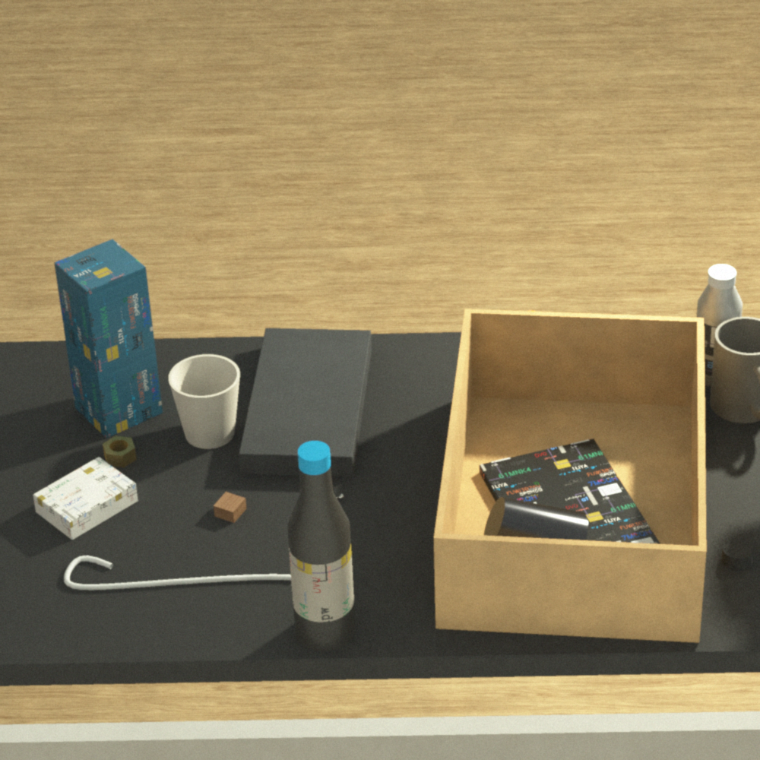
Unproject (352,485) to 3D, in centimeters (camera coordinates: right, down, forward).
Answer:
(-3.0, 11.3, 238.4)

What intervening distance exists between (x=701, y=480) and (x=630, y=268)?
5.671 ft

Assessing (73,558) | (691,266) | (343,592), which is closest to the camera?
(343,592)

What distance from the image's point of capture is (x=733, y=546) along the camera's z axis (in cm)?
226.2

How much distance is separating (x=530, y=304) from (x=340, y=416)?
1418mm

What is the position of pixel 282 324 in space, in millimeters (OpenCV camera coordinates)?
(-167, -94, 3784)

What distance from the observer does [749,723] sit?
178.3cm

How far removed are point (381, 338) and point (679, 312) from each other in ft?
4.227

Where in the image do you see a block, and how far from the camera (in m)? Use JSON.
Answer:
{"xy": [229, 507], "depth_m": 2.339}

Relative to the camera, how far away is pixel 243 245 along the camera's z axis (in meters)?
3.981

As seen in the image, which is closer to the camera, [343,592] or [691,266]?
[343,592]

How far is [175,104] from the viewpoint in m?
4.389

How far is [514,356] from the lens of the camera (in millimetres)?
2454

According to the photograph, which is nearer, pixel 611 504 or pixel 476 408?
pixel 611 504

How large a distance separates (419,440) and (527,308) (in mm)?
1388

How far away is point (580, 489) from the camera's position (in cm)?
234.5

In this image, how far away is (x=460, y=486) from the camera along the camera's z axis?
236.7 centimetres

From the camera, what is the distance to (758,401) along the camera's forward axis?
95.76 inches
